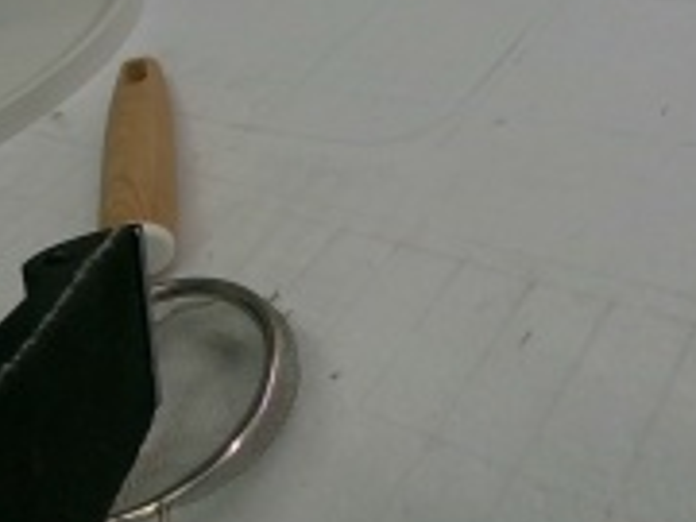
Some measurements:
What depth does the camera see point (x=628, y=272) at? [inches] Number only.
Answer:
7.5
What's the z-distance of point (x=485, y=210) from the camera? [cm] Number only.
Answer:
22.3
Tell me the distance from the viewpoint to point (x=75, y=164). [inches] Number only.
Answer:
11.8
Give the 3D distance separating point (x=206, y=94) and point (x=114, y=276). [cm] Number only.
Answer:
23.1
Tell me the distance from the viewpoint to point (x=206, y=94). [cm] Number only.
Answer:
31.2
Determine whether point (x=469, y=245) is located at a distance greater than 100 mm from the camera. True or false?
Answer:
True
